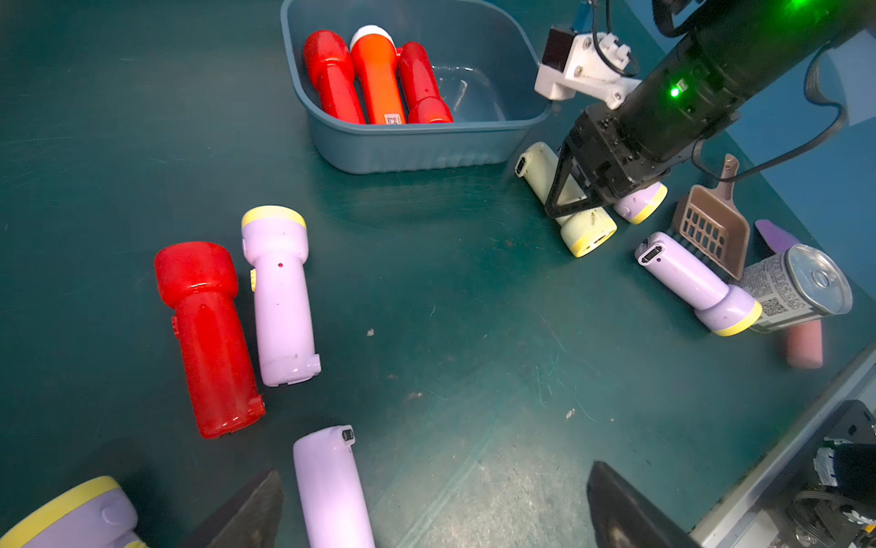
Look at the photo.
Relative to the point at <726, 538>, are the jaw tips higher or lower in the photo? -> higher
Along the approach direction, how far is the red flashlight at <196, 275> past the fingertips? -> approximately 11.4 cm
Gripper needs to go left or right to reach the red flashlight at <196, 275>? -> left
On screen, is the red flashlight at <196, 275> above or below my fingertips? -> above
